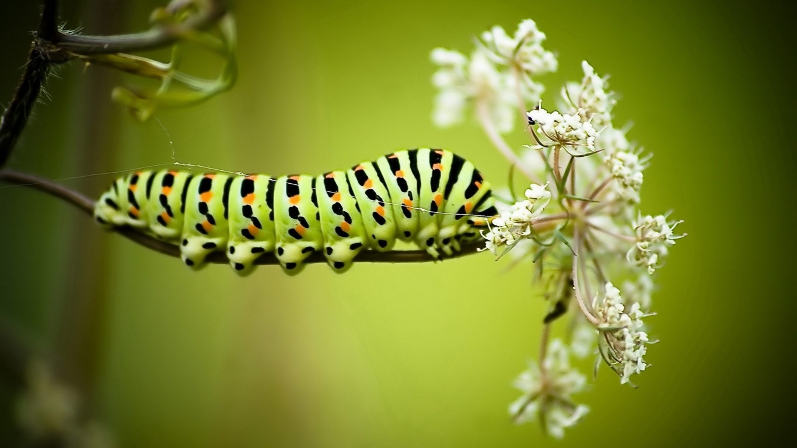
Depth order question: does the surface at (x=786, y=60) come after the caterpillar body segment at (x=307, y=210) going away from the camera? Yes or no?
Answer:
Yes
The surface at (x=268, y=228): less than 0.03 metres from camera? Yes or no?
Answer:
No
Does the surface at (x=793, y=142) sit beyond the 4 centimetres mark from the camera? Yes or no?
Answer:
Yes
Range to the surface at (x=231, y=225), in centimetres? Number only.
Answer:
7.2
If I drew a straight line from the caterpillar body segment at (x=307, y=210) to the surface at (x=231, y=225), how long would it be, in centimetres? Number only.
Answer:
0.9
